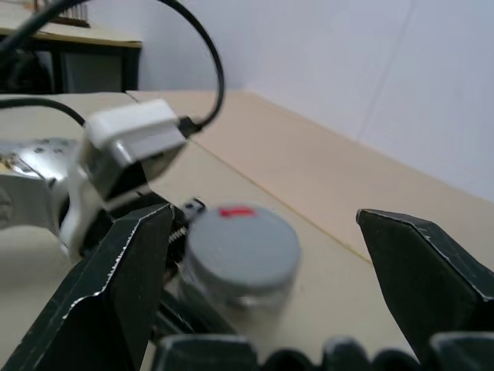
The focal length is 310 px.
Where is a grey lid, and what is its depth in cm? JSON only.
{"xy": [261, 255], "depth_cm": 13.4}
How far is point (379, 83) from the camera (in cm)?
66.5
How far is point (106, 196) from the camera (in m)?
0.151
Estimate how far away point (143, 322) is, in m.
0.073
